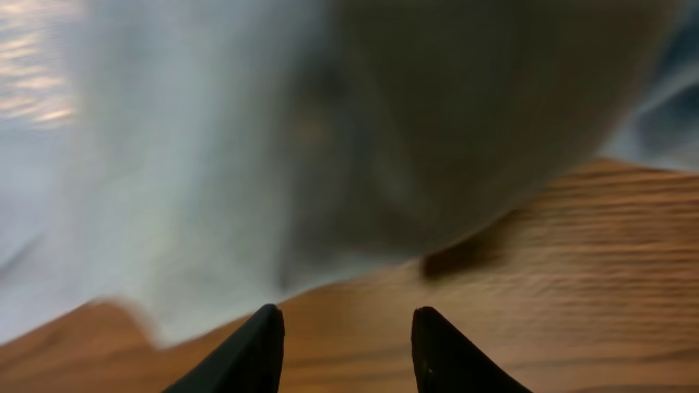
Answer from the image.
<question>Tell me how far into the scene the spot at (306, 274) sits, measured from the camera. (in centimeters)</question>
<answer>That's 12.2 cm.</answer>
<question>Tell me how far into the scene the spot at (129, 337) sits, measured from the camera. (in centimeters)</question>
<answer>That's 16.6 cm.</answer>
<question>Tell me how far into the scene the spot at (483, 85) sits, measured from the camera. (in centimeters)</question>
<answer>That's 8.4 cm.</answer>
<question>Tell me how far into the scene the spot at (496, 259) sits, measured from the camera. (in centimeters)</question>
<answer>That's 10.1 cm.</answer>
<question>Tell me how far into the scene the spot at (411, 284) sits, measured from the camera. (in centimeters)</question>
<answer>That's 11.2 cm.</answer>
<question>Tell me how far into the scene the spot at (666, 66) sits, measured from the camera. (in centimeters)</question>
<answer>That's 7.4 cm.</answer>
